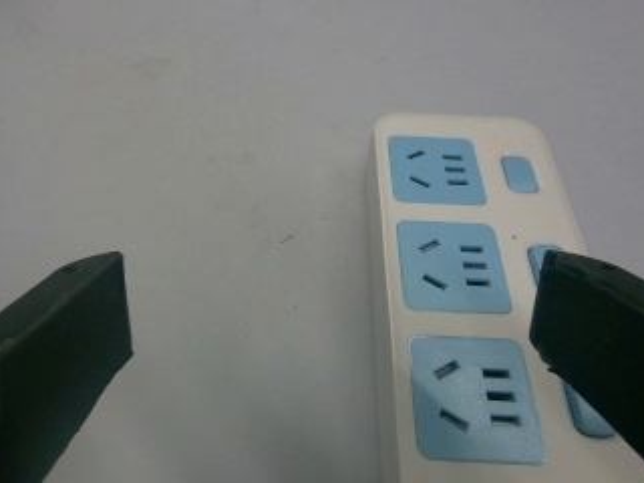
In this photo, of the surface at column 361, row 97 and the surface at column 53, row 214, the one closer to the camera is the surface at column 53, row 214.
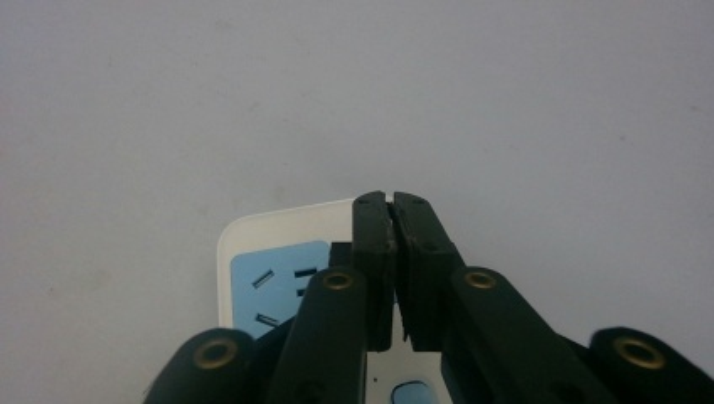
In this photo, of the surface at column 494, row 298 and the surface at column 551, row 51, the one closer to the camera is the surface at column 494, row 298.
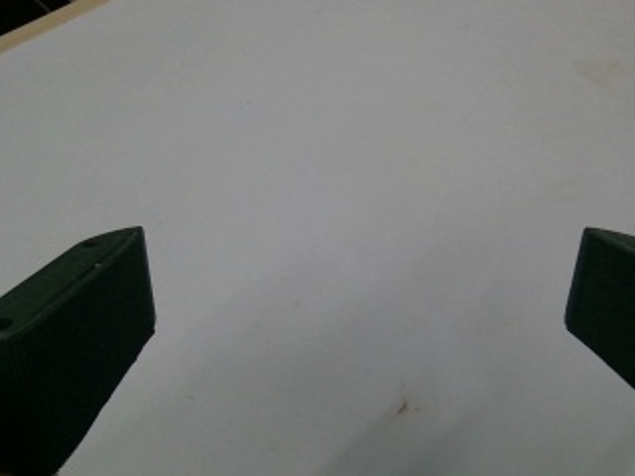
In this photo, of the surface at column 528, row 332 and the surface at column 258, row 205, the one closer to the camera is the surface at column 528, row 332.
